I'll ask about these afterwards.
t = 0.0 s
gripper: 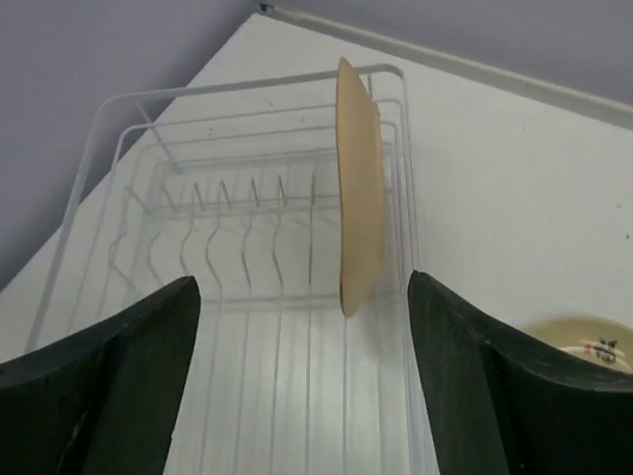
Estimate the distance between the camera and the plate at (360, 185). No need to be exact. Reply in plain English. The depth of the plate at (360, 185) is 32 centimetres.
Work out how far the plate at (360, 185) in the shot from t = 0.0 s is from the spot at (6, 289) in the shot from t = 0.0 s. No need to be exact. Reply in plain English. Measured point to point, the plate at (360, 185) in the shot from t = 0.0 s and the spot at (6, 289) in the shot from t = 0.0 s are 45 centimetres apart.
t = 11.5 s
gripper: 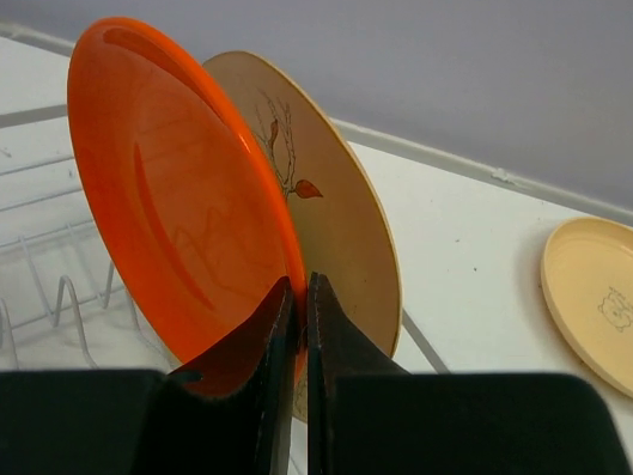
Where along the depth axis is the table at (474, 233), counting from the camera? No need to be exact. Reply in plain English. From the lens, the table at (474, 233) is about 47 centimetres away.
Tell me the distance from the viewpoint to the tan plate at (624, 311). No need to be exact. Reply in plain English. From the look of it, the tan plate at (624, 311) is 46 centimetres from the camera.
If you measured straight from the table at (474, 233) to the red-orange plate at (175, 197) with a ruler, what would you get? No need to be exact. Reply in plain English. Measured point to point, the table at (474, 233) and the red-orange plate at (175, 197) are 36 centimetres apart.
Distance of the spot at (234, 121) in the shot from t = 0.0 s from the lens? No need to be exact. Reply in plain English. The z-distance from the camera to the spot at (234, 121) in the shot from t = 0.0 s is 58 centimetres.
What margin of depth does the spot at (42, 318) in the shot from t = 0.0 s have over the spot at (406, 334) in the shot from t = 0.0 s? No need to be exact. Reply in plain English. The extra depth of the spot at (42, 318) in the shot from t = 0.0 s over the spot at (406, 334) in the shot from t = 0.0 s is 8 centimetres.
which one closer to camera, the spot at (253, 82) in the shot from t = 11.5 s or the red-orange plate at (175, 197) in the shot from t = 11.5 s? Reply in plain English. Of the spot at (253, 82) in the shot from t = 11.5 s and the red-orange plate at (175, 197) in the shot from t = 11.5 s, the shallower in depth is the red-orange plate at (175, 197) in the shot from t = 11.5 s.
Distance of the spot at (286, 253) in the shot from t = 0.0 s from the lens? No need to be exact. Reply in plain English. The estimated depth of the spot at (286, 253) in the shot from t = 0.0 s from the camera is 48 centimetres.
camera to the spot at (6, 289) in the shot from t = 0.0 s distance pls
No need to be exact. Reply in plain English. The spot at (6, 289) in the shot from t = 0.0 s lies at roughly 54 centimetres from the camera.
